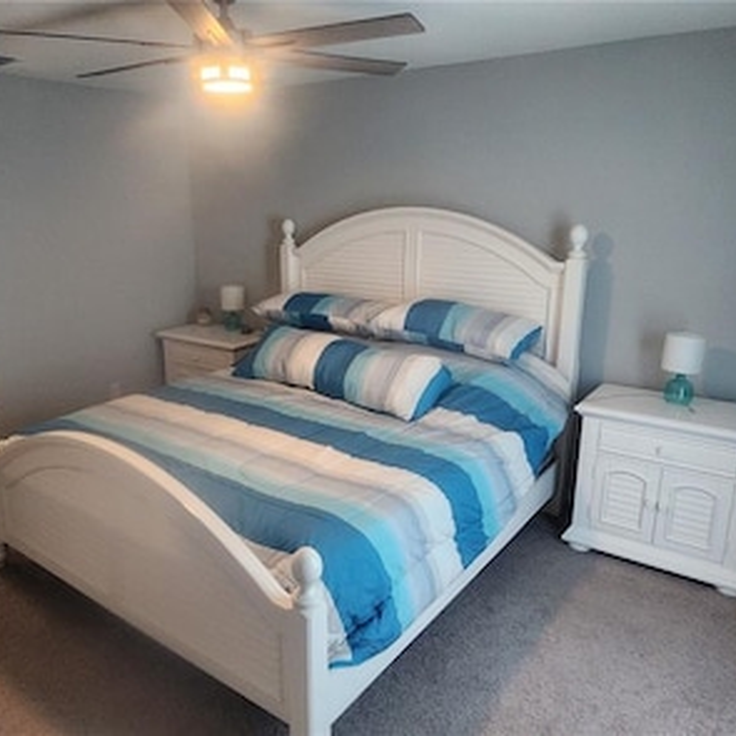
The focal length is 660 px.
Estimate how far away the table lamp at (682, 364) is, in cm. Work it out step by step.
Edge pixels: (687, 332), (677, 405)
True size ≈ 29.3 cm
Size in pixels = √((687 - 677)² + (405 - 332)²) = 74 px
Distance from the camera = focal length × true size / size in pixels = 660 × 29.3 / 74 = 261.3 cm
